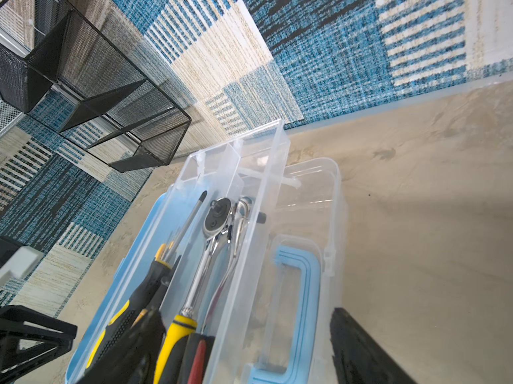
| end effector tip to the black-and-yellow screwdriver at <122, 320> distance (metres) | 0.171 |
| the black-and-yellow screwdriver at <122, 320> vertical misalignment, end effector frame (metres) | 0.103 down |
